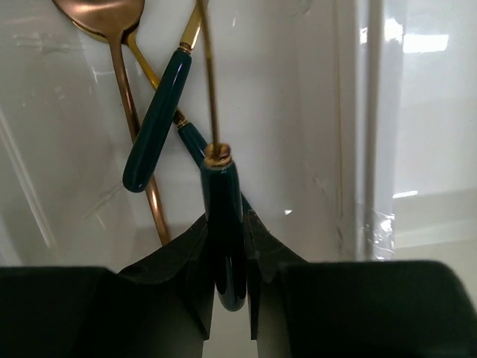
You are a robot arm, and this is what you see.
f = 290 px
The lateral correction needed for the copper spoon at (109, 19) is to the left.
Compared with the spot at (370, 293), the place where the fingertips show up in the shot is higher.
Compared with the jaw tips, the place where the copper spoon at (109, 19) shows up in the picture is higher.
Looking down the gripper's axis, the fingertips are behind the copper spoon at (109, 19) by 3.0 inches.
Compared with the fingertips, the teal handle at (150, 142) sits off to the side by 1.7 inches left.
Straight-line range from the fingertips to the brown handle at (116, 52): 4.3 inches.
